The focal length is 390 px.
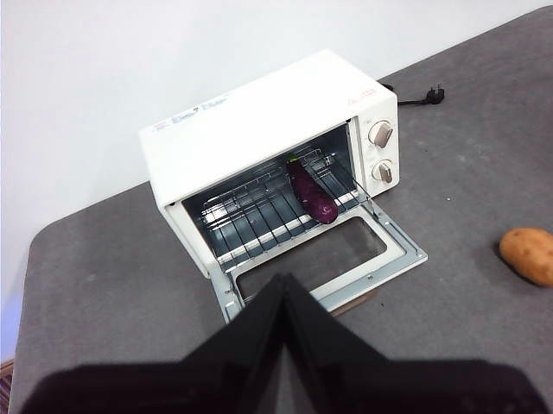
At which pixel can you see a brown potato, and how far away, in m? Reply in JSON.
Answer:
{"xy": [528, 256], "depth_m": 0.503}

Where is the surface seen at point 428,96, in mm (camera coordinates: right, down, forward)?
(310, -239, 844)

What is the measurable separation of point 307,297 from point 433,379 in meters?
0.06

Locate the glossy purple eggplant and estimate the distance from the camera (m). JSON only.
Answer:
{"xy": [311, 192], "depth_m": 0.583}

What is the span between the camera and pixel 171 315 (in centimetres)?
63.5

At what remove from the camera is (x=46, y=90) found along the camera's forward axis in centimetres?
71.7

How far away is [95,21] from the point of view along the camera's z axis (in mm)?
679

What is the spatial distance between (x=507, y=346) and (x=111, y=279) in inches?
25.01

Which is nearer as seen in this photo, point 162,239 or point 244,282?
point 244,282

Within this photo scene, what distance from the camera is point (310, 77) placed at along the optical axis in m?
0.63

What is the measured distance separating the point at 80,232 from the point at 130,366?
88.0cm

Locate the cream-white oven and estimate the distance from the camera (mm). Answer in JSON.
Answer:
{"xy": [259, 112], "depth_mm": 599}

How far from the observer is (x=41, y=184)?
0.82 metres

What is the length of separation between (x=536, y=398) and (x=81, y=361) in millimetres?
696

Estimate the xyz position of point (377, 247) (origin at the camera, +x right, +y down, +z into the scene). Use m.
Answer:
(0.150, 0.064, 0.630)

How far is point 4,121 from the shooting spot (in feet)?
2.37

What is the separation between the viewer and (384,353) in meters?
0.52

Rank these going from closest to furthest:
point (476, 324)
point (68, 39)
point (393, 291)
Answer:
1. point (476, 324)
2. point (393, 291)
3. point (68, 39)

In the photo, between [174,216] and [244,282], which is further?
[244,282]

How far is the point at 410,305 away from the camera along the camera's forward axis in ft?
1.80
